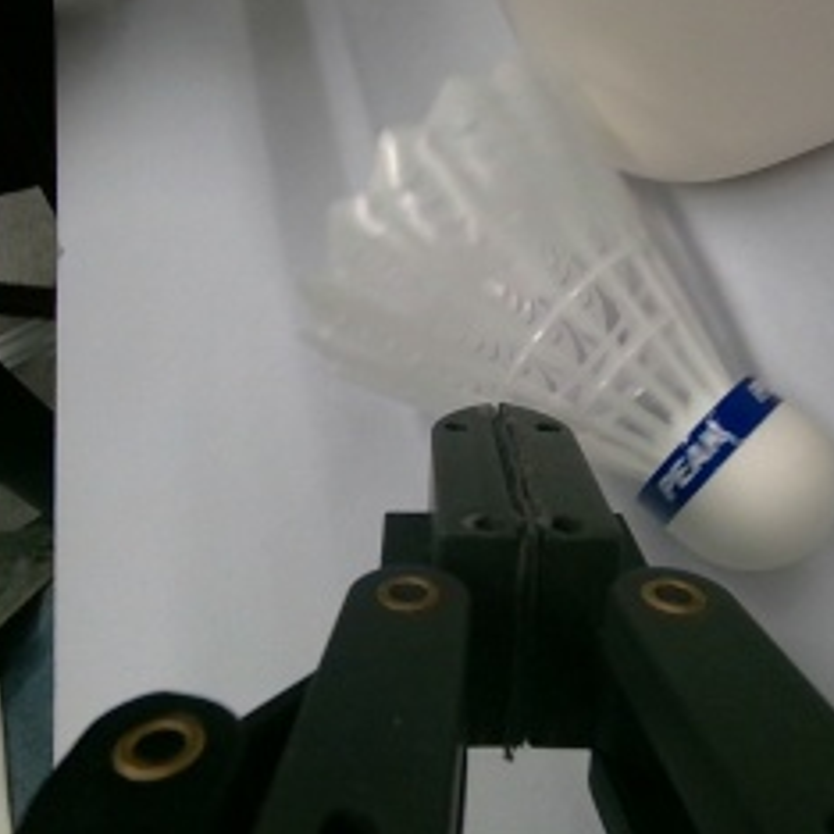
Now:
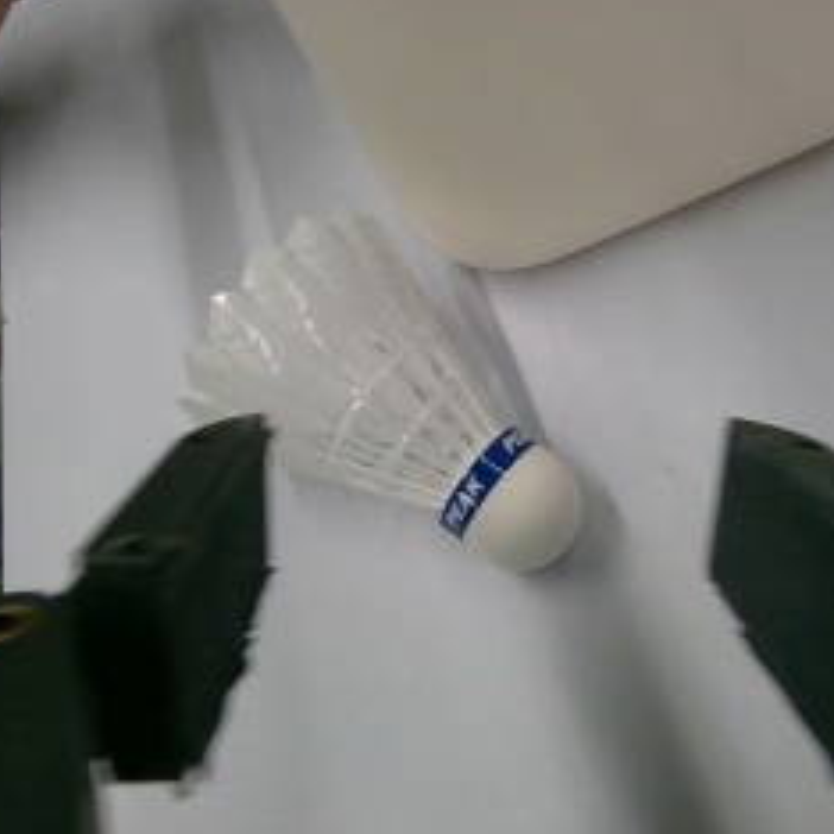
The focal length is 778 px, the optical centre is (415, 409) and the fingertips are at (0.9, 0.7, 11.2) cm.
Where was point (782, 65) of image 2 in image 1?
out of view
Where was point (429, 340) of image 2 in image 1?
[631, 252]
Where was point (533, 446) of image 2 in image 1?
[779, 404]
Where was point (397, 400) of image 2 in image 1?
[588, 331]
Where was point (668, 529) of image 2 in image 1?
out of view
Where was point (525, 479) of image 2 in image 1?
[776, 447]
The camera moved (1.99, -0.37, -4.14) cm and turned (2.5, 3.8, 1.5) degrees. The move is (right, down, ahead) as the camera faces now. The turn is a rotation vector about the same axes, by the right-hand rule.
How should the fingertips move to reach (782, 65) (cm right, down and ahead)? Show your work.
Match in image 1: out of view, so can't triangulate
Estimated depth ≈ 15.4 cm
Right of the camera = (x − centre x) × depth / focal length = (782 − 415) × 15.4 / 778 = 7.3 cm
Down from the camera = (y − centre y) × depth / focal length = (65 − 409) × 15.4 / 778 = -6.8 cm
Offset = (right, down, depth) − fingertips = (7.3, -6.8, 15.4) − (0.9, 0.7, 11.2) = (6.4, -7.5, 4.2) cm
Between the fingers? no
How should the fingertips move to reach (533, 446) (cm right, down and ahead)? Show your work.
Match in image 1: (779, 404)
Lens distortion: small
Without the rotation = (779, 404) rotated by (-2.5, -3.8, -1.5) degrees = (718, 429)
Parallax in x = 718 − 533 = 185 px
Pixels from centre = 718 − 415 = 303 px
Depth = (focal length × move right − pixels from centre × move ahead) / parallax = (778 × 1.99 − 303 × (-4.14)) / 185 = (1548.22 − (-1254.42)) / 185 = 2802.64 / 185 = 15.1 cm
Right of the camera = (x − centre x) × depth / focal length = (533 − 415) × 15.1 / 778 = 2.3 cm
Down from the camera = (y − centre y) × depth / focal length = (446 − 409) × 15.1 / 778 = 0.7 cm
Offset = (right, down, depth) − fingertips = (2.3, 0.7, 15.1) − (0.9, 0.7, 11.2) = (1.4, 0.0, 3.9) cm
Between the fingers? no
